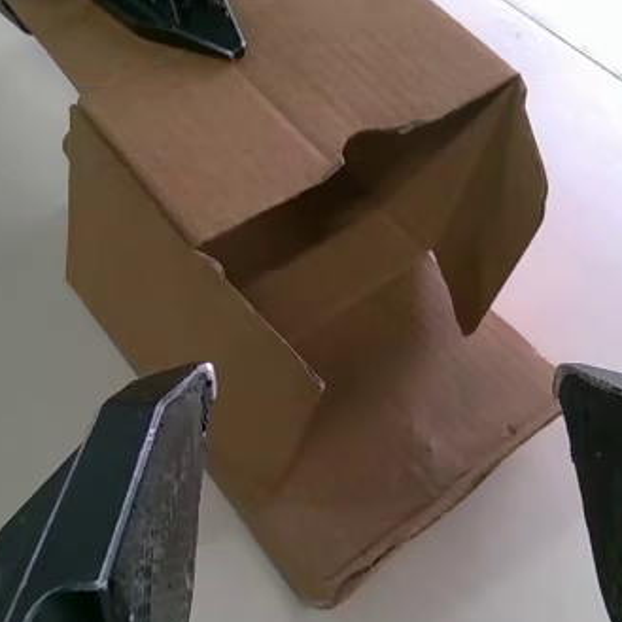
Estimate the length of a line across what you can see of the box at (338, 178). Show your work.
Real span: about 13.5 cm
Endpoints: (117, 341), (500, 61)
Span in the image = sqrt((500 - 117)^2 + (341 - 61)^2) = 474 px
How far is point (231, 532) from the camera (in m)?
0.209
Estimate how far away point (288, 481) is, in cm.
21.1
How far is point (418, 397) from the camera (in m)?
0.233
